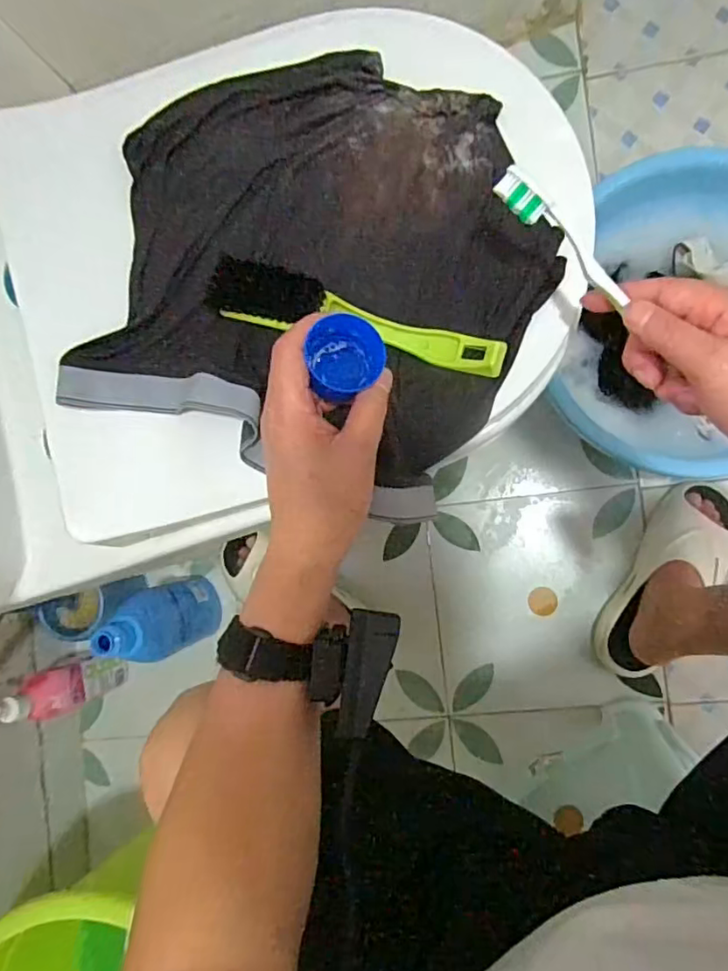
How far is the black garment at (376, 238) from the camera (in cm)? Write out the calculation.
Edge pixels: (125, 137), (557, 289)
Actual span ≈ 32.5 cm
Span in the image = √((557 - 125)² + (289 - 137)²) = 458 px
Focal length ≈ 570 px
Depth = focal length · actual span / span in the image = 570 · 32.5 / 458 = 40.4 cm
